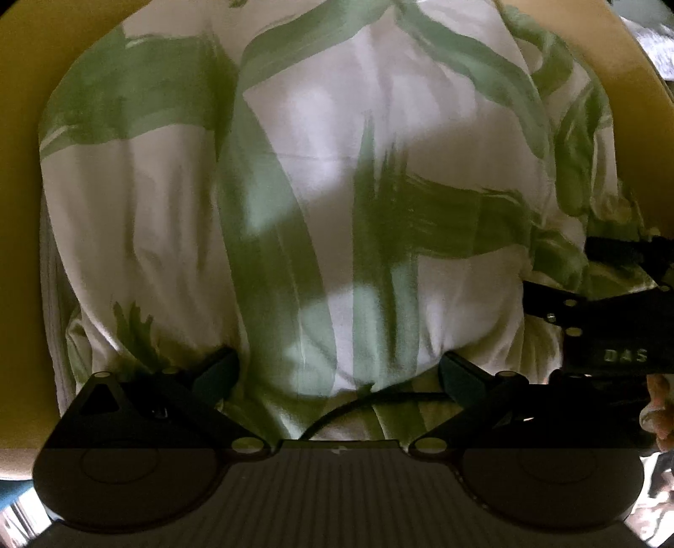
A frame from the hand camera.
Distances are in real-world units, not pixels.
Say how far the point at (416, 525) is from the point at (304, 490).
They're about 2.0 centimeters apart.
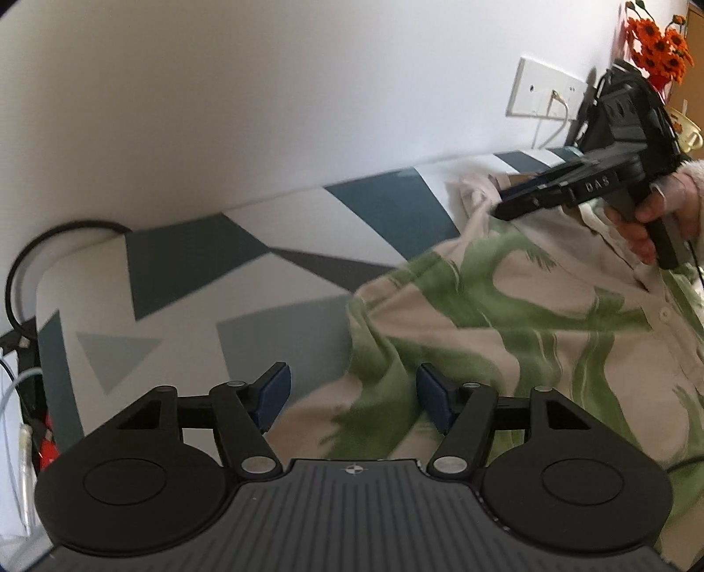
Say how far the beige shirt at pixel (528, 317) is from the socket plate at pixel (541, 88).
They're about 41.5 centimeters apart.
